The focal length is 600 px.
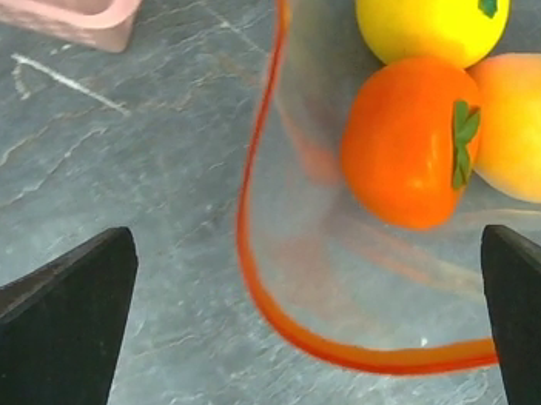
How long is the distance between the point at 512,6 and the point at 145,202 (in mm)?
258

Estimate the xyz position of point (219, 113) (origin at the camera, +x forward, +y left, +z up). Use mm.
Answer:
(346, 29, 52)

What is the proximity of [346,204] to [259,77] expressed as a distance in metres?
0.09

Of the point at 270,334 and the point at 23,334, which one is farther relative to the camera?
the point at 270,334

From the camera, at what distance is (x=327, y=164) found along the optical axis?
0.35 m

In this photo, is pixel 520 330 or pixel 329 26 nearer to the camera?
pixel 520 330

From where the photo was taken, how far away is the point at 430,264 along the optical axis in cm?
35.9

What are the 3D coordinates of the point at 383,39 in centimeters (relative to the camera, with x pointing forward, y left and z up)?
(31.3, -6.0, 8.7)

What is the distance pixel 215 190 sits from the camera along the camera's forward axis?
1.133 feet

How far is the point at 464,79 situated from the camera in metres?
0.28

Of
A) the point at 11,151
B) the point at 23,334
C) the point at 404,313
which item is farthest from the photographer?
the point at 404,313

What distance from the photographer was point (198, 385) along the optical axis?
1.127 feet

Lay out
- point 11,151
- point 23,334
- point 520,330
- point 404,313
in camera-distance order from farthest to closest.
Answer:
1. point 404,313
2. point 11,151
3. point 520,330
4. point 23,334

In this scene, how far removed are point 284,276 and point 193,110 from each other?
10.8cm

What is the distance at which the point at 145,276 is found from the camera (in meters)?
0.34

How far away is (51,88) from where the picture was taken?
13.22 inches

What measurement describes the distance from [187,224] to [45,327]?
24.1 centimetres

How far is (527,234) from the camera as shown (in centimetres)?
36.5

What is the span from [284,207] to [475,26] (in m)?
0.14

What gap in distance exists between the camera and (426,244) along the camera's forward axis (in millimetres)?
359

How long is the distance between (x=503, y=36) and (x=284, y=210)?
0.586ft

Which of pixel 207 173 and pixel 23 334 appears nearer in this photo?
pixel 23 334

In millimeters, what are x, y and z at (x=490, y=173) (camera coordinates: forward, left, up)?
(318, -119, 16)
